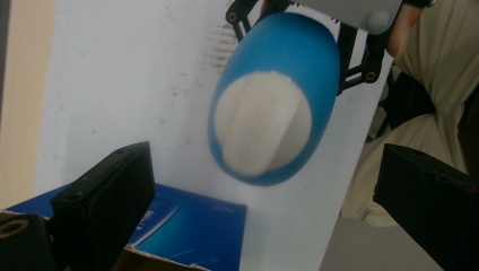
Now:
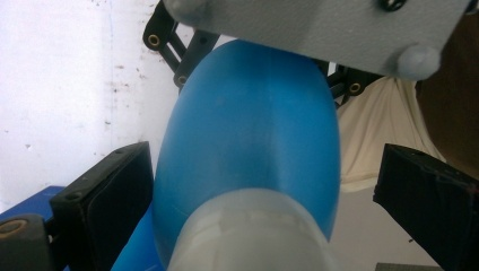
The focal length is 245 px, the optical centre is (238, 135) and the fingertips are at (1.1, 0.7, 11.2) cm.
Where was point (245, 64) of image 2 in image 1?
[313, 51]
